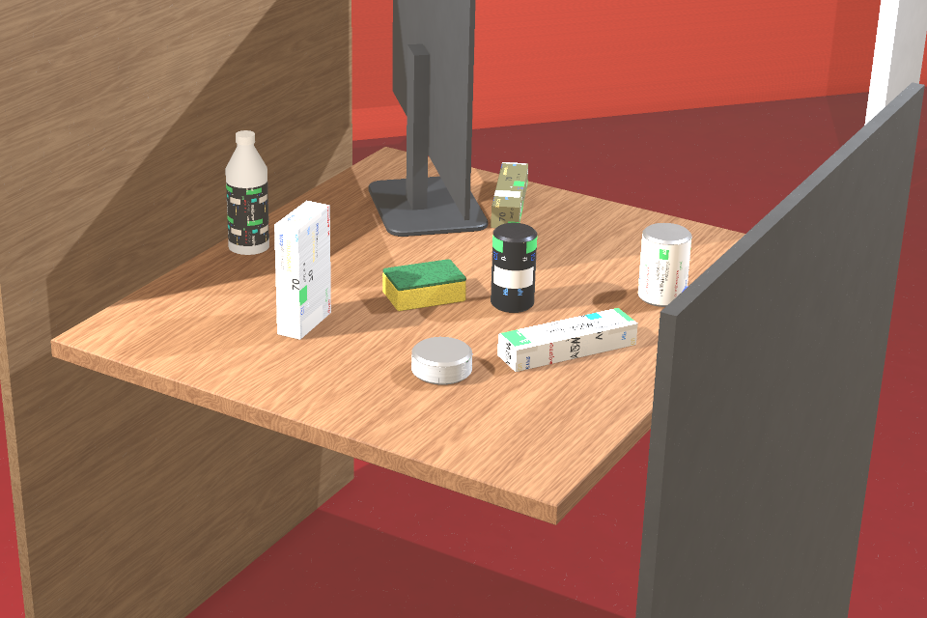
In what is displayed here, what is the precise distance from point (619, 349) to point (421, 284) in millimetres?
315

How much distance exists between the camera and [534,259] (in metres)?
2.69

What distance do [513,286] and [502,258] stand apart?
0.153 ft

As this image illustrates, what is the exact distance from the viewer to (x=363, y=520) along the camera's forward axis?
3.54 metres

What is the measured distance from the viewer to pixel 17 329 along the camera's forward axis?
8.725 ft

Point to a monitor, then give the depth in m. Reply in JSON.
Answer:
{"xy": [433, 120], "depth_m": 2.929}

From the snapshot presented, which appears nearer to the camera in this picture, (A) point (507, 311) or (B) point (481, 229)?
(A) point (507, 311)

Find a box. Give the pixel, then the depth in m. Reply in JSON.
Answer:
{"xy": [302, 269], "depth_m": 2.583}

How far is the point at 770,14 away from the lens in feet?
18.33

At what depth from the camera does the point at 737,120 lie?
556.6cm

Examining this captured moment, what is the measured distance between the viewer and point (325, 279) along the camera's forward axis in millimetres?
2660

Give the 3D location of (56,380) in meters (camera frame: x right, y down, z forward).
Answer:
(-0.622, 0.110, 2.767)

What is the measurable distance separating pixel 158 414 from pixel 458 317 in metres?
0.62

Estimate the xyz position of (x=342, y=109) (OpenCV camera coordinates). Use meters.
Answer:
(-0.220, -0.362, 3.294)

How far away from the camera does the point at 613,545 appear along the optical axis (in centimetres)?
349.0

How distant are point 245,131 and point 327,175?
48.9 cm

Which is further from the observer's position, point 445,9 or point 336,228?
point 336,228

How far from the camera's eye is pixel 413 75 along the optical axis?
2920 millimetres
